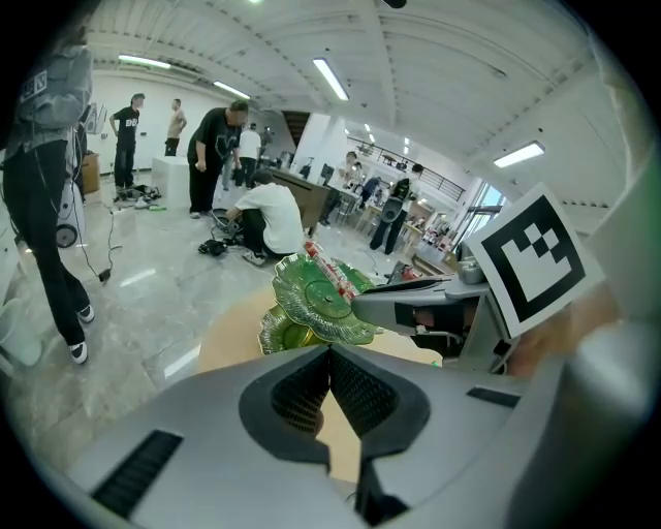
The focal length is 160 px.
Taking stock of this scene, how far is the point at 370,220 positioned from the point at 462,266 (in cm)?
389.2

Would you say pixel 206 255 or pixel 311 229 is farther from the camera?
pixel 311 229

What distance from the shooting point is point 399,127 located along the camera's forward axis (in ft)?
8.99

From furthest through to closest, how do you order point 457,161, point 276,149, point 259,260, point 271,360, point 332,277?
point 276,149 → point 457,161 → point 259,260 → point 332,277 → point 271,360

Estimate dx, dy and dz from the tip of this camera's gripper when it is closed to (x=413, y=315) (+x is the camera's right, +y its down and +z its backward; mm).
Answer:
(58, -15, 0)

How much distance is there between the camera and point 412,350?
1.698 feet

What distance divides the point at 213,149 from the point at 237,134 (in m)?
0.34

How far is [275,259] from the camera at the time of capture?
4.812 ft

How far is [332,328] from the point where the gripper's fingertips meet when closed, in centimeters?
5.9

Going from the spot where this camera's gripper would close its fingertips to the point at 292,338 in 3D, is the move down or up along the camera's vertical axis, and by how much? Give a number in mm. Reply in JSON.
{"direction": "down", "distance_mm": 139}

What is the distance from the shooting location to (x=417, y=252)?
12.387ft

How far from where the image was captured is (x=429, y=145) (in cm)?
270.8

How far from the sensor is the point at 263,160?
12.598ft

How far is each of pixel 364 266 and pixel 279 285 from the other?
81.37 inches

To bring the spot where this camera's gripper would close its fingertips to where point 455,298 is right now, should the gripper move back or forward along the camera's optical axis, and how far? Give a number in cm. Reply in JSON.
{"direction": "back", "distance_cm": 2.2}

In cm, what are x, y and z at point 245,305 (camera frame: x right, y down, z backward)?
(-24.9, 11.5, -42.7)

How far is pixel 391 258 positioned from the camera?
9.694 feet

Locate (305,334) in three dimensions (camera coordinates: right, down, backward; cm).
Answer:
(-6.5, 18.5, -40.5)

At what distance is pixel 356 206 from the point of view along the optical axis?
150.06 inches

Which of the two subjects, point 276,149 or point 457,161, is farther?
point 276,149

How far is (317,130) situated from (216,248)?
180.62 inches

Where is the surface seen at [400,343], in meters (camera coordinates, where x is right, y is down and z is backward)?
(0.271, 0.292, -0.530)

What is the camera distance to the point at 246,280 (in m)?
1.11

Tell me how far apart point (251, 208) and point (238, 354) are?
41.93 inches

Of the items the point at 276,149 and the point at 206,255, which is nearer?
the point at 206,255

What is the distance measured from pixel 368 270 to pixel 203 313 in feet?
6.12

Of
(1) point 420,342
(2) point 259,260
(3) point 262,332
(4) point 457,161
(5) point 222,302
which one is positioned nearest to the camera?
(1) point 420,342
